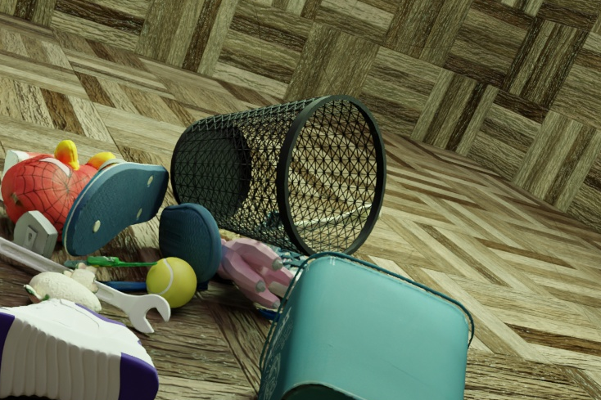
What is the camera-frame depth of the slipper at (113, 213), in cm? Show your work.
Opposite edges: (61, 233), (167, 171)
True size across the line of sight: about 16.3 cm
Size in the image = sqrt((167 - 61)^2 + (233 - 171)^2) = 123 px
Focal length: about 750 px
Distance = focal length * true size / size in the image = 750 * 16.3 / 123 = 99.4 cm
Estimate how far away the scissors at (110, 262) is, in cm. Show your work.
Opposite edges: (64, 263), (155, 262)
True size across the line of sight: about 11.7 cm
Size in the image = sqrt((155 - 64)^2 + (263 - 262)^2) = 91 px
Distance = focal length * true size / size in the image = 750 * 11.7 / 91 = 96.4 cm
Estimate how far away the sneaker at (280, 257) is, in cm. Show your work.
Opposite edges: (276, 210), (275, 308)
True size across the line of sight: about 15.6 cm
Size in the image = sqrt((276 - 275)^2 + (308 - 210)^2) = 98 px
Distance = focal length * true size / size in the image = 750 * 15.6 / 98 = 119.4 cm
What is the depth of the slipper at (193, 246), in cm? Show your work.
Opposite edges: (198, 204), (198, 289)
True size across the line of sight: about 12.1 cm
Size in the image = 289 - 204 = 85 px
Distance = focal length * true size / size in the image = 750 * 12.1 / 85 = 106.8 cm
